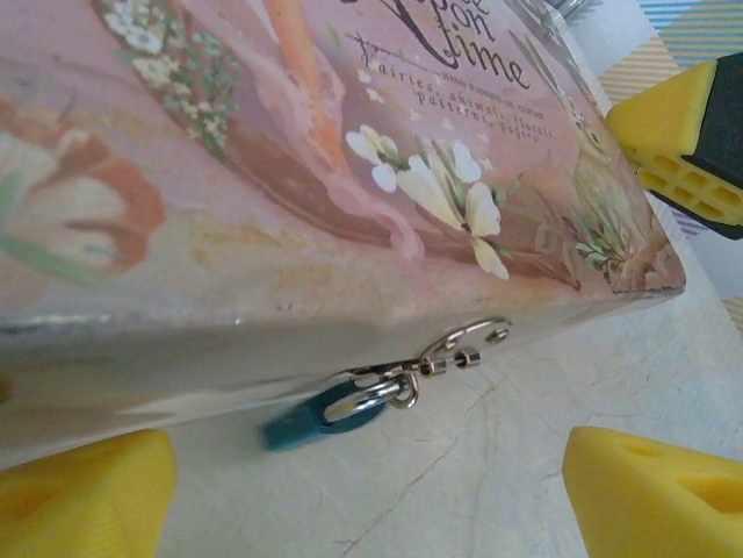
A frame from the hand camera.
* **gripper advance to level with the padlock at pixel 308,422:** 3.3 centimetres
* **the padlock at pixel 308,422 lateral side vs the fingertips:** left
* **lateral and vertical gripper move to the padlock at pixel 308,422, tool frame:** left 1.7 centimetres and down 2.2 centimetres
